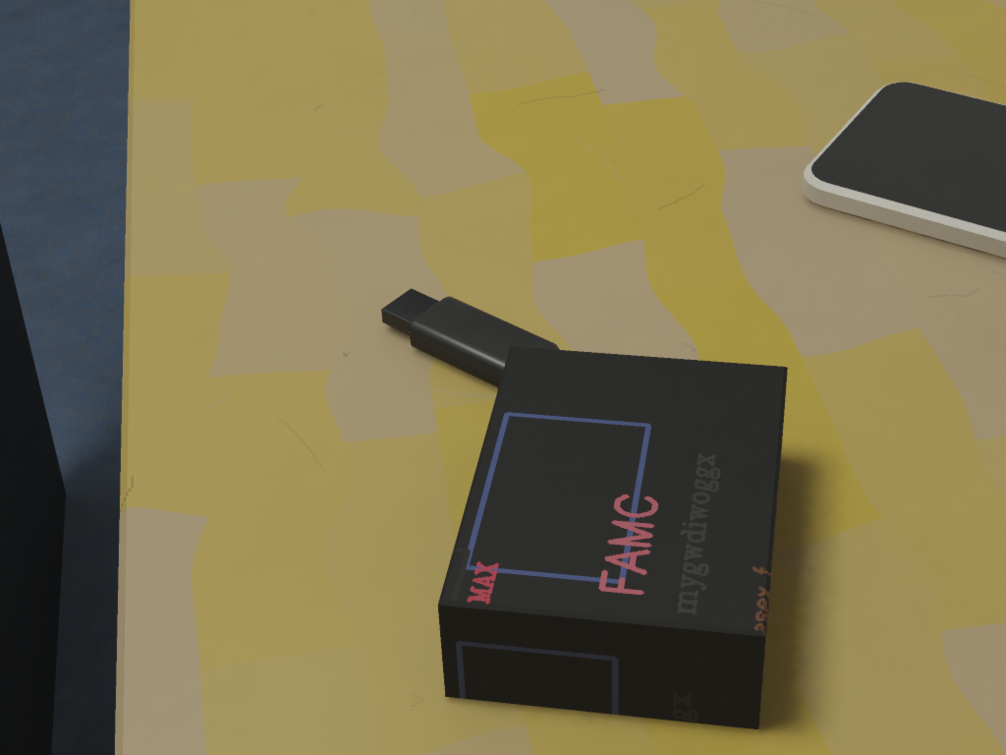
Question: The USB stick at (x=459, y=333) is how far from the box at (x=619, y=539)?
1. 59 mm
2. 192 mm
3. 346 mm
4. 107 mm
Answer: 4

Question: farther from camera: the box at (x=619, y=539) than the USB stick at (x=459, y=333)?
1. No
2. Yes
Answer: 1

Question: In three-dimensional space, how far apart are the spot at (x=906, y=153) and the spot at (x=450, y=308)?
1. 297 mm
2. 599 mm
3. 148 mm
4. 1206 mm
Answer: 3

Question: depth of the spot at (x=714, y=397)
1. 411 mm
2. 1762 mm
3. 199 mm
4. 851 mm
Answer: 1

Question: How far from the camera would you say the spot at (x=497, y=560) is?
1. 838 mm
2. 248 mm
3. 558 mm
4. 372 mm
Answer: 4

